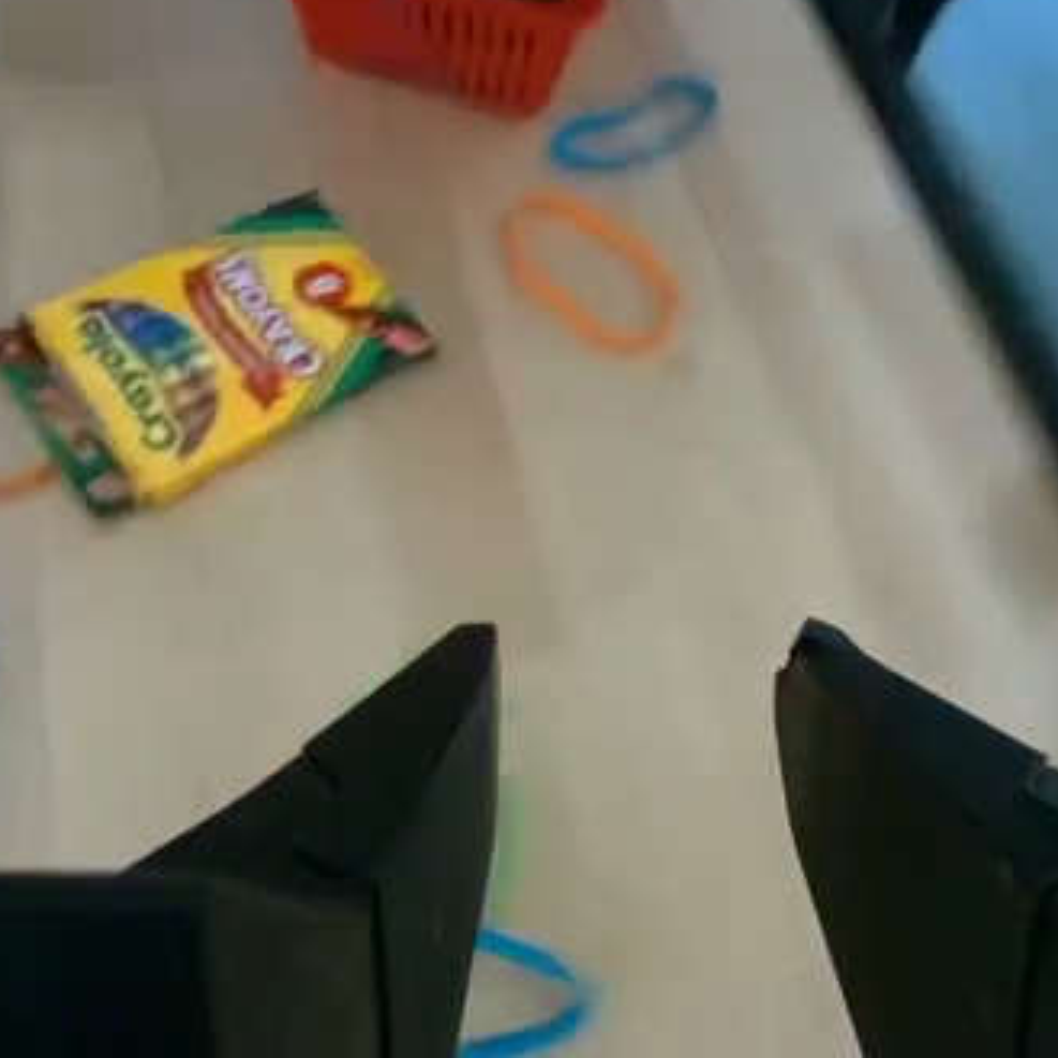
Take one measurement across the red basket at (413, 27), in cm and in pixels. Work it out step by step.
True span ≈ 10.3 cm
Edges: (297, 8), (602, 8)
Apparent span = 602 − 297 = 305 px
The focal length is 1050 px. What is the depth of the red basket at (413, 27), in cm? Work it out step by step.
Depth = focal length × true span ÷ apparent span = 1050 × 10.3 ÷ 305 = 35.5 cm
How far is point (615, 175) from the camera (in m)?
0.37
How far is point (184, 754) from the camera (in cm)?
25.7
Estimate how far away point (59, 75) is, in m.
0.34
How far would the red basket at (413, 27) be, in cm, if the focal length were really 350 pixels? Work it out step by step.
Depth = focal length × true span ÷ apparent span = 350 × 10.3 ÷ 305 = 11.8 cm
